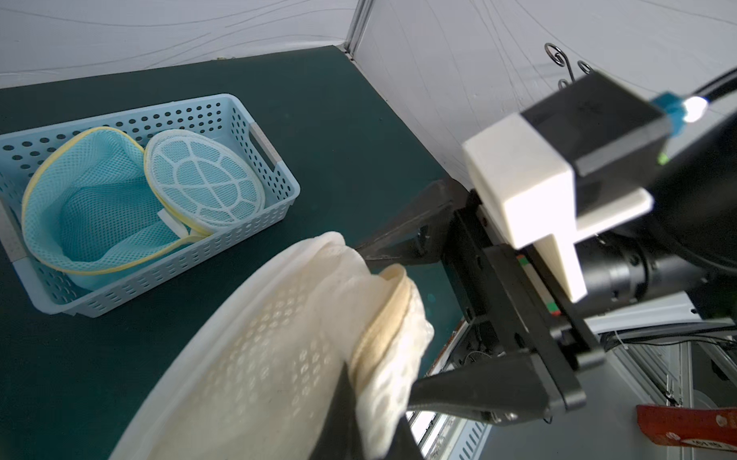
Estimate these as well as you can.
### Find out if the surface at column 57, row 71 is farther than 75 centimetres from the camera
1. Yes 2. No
2

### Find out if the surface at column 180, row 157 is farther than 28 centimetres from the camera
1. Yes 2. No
1

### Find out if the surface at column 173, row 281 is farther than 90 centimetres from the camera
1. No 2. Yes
1

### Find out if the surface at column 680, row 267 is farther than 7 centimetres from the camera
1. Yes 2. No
1

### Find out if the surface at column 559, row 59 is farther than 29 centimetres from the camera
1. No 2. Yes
2

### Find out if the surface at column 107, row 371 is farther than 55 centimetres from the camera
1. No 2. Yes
1

